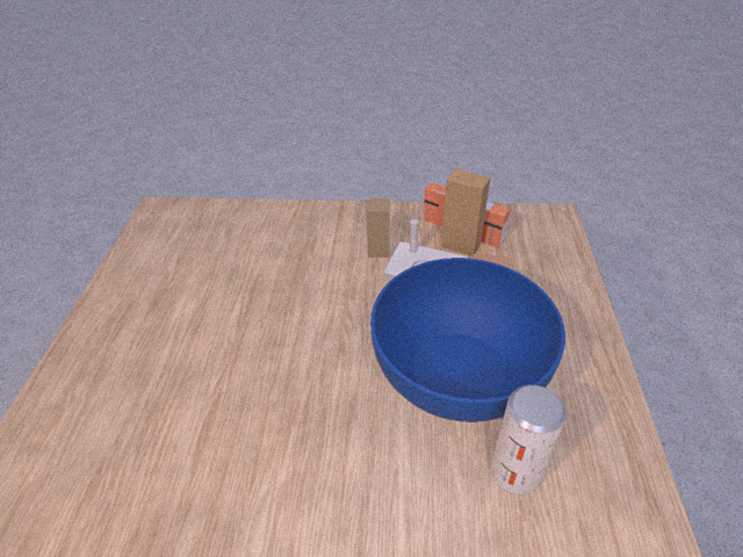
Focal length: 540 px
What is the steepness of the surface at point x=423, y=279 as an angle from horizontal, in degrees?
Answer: approx. 83°
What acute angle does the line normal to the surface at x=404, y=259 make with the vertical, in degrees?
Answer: approx. 0°
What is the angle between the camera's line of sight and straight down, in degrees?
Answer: approx. 47°
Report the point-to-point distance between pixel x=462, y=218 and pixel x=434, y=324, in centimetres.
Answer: approx. 18.6 cm
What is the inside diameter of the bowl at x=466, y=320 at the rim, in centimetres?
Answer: approx. 21.6 cm
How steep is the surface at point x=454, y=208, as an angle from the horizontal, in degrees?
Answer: approx. 90°
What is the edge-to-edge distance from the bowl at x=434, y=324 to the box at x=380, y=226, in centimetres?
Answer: approx. 13.1 cm
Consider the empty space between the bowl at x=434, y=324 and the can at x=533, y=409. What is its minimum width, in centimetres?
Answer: approx. 0.7 cm
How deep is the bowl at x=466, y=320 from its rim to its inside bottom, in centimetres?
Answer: approx. 9.1 cm
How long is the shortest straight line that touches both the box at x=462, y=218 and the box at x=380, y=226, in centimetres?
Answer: approx. 8.5 cm
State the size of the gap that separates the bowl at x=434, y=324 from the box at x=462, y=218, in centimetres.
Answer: approx. 11.9 cm
